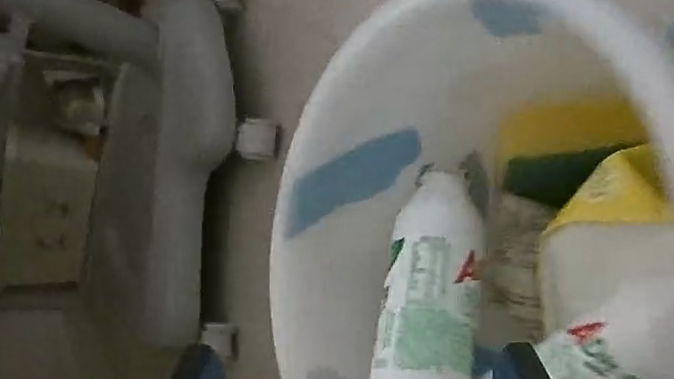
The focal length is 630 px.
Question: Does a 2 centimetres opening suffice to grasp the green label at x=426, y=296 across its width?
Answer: no

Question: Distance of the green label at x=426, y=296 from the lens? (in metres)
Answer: 0.242 metres

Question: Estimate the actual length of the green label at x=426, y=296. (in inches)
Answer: 2.1 inches

